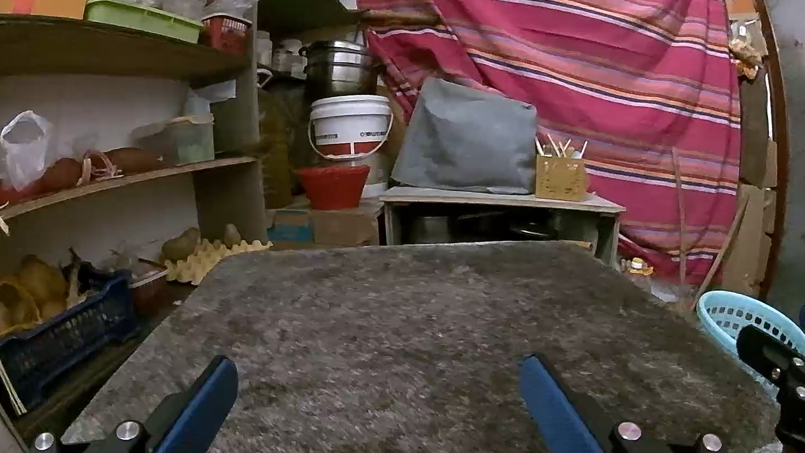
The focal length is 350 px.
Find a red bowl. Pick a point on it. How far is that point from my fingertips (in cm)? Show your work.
Where the fingertips would meet: pixel (376, 352), depth ≈ 13.1 cm
Red bowl: pixel (332, 188), depth ≈ 99.1 cm
Ahead = object depth − fingertip depth = 99.1 − 13.1 = 86.0 cm
Right of the fingertips ≈ -13.2 cm
Down from the fingertips ≈ -24.8 cm
Distance = √(ahead² + right² + down²) = √(86.0² + (-13.2)² + (-24.8)²) = 90.5 cm
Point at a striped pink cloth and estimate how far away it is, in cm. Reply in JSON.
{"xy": [590, 14], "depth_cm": 90.1}
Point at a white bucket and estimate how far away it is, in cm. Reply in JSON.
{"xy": [350, 128], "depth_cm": 111.5}
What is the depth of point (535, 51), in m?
1.060
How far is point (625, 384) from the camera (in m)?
0.248
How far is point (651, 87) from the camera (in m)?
0.974
